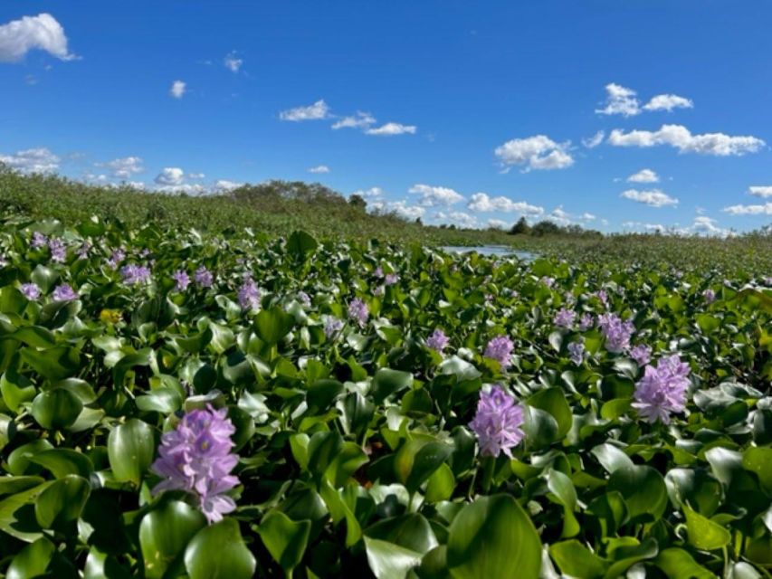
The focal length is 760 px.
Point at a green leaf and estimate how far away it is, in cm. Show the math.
Position in the image: (130, 450)
Edges: (126, 481), (136, 418)
Span in the image = sqrt((136 - 126)^2 + (481 - 418)^2) = 64 px
Physical span ≈ 9.4 cm
Depth = focal length * physical span / span in the image = 760 * 9.4 / 64 = 111.6 cm
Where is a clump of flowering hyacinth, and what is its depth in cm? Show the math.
Position in the image: (200, 460)
Edges: (194, 410), (210, 522)
Span in the image = sqrt((210 - 194)^2 + (522 - 410)^2) = 113 px
Physical span ≈ 14.4 cm
Depth = focal length * physical span / span in the image = 760 * 14.4 / 113 = 96.8 cm
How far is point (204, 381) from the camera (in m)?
1.488
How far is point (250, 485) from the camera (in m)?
1.328
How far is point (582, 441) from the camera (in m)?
1.422
